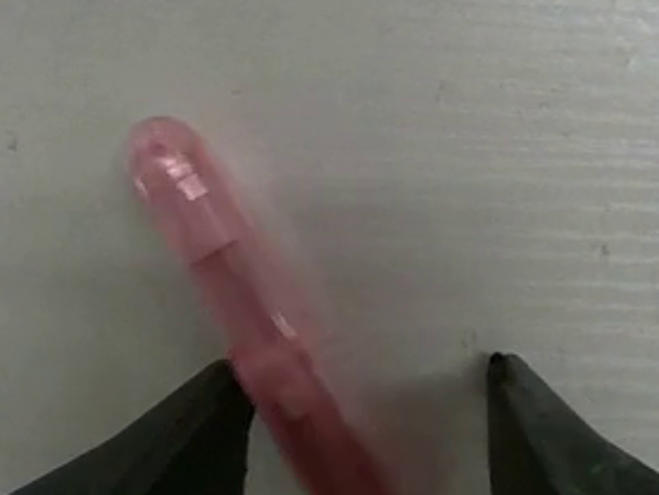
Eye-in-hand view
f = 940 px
Q1. Depth estimate for point [293, 336], please.
A1. 15.2 centimeters

Q2. Estimate the true distance between the pink translucent pen @ [289, 381] and point [488, 310].
A2. 3.3 centimeters

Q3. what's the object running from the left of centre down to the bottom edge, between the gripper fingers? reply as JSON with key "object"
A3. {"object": "pink translucent pen-like stick with a rounded end"}

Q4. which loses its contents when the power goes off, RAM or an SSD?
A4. RAM

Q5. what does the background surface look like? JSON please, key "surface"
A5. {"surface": "plain light grey or off-white surface with faint streaks and a few small dark specks"}

Q6. How far is the pink translucent pen @ [289, 381] from me, looking through this camera?
A6. 14.9 centimeters

Q7. camera to point [534, 208] distance pls
A7. 14.5 centimeters

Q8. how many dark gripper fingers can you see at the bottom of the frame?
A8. two

